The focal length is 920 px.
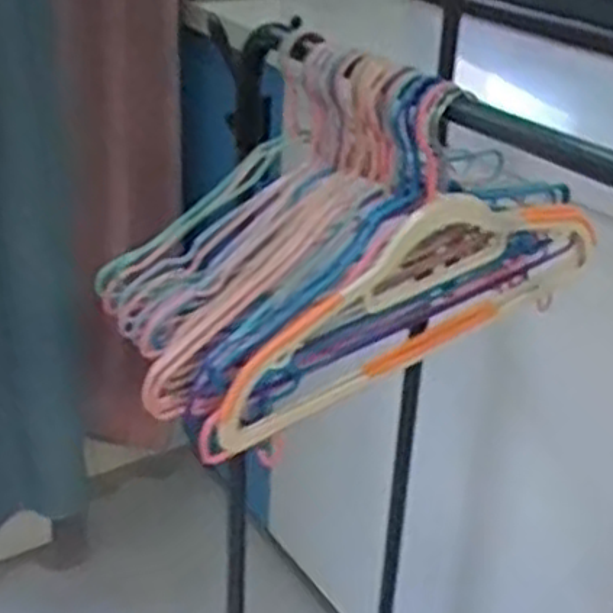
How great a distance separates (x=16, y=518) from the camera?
189.6cm

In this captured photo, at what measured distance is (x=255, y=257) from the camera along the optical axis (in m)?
0.746

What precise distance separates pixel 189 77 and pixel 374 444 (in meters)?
0.789

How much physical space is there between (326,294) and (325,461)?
2.805 feet

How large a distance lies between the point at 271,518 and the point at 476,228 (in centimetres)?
91.8

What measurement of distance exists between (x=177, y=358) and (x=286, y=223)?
142mm

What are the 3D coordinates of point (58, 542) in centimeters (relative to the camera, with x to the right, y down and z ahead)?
(-51.7, 49.2, 195.3)

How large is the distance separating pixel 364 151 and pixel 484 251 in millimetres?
132

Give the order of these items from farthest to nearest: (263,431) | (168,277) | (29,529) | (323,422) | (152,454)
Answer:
(152,454) > (29,529) > (323,422) > (168,277) > (263,431)

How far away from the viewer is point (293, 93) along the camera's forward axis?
0.812 metres

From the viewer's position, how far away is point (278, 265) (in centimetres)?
73.5

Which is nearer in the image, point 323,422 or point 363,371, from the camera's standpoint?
point 363,371

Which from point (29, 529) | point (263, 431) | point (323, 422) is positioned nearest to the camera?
point (263, 431)

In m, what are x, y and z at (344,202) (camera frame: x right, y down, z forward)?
(0.030, -0.084, 0.735)

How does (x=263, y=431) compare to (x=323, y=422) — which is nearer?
(x=263, y=431)

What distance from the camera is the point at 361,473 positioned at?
4.933ft

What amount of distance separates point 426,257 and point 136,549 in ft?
4.760

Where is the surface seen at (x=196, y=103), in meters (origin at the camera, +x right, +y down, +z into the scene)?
(-0.217, -0.400, 1.804)

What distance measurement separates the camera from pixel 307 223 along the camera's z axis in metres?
0.737

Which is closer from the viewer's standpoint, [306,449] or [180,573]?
[306,449]

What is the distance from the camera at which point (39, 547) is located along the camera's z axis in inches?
75.64

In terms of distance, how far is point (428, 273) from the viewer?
2.371 feet

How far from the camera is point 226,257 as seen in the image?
76.3 cm
